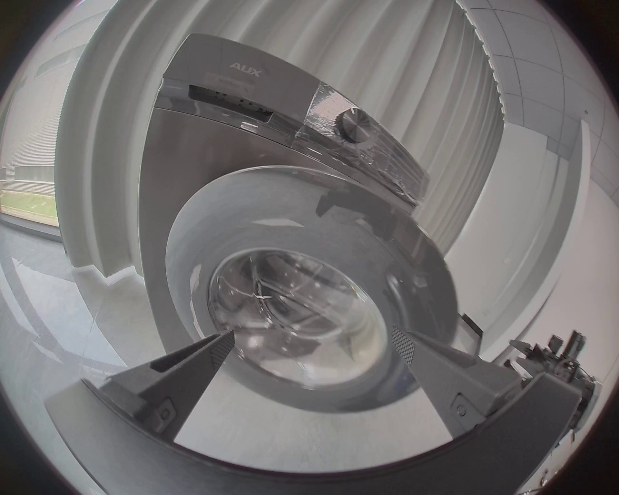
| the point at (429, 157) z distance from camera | 87.4 cm |
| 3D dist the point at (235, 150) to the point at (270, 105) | 7.7 cm |
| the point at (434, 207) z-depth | 118.0 cm |
